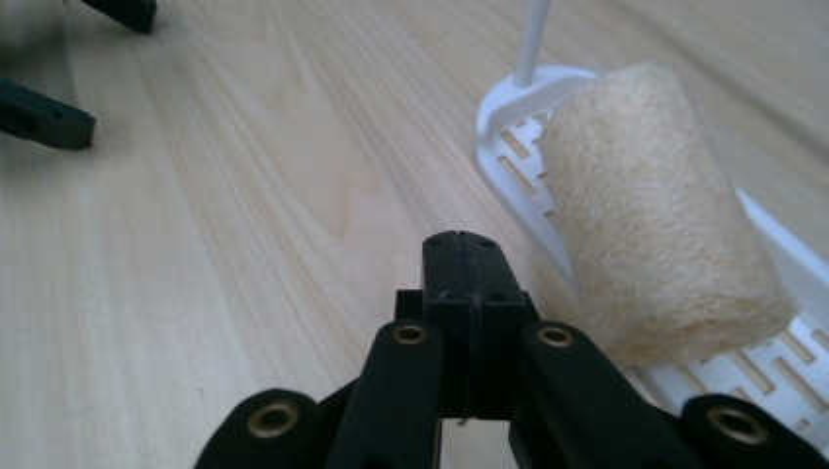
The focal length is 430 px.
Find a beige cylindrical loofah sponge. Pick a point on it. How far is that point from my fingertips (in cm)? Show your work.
Where the fingertips would meet: at (447, 259), depth ≈ 11.2 cm
Beige cylindrical loofah sponge: at (687, 299), depth ≈ 9.6 cm
Forward = object depth − fingertip depth = 9.6 − 11.2 = -1.6 cm
Right of the fingertips ≈ 5.3 cm
Down from the fingertips ≈ 0.8 cm
Straight-line distance = √(forward² + right² + down²) = √((-1.6)² + 5.3² + 0.8²) = 5.6 cm
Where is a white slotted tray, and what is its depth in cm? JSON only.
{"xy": [773, 374], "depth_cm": 13.0}
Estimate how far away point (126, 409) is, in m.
0.139
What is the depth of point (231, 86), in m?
0.210
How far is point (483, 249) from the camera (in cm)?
9.4
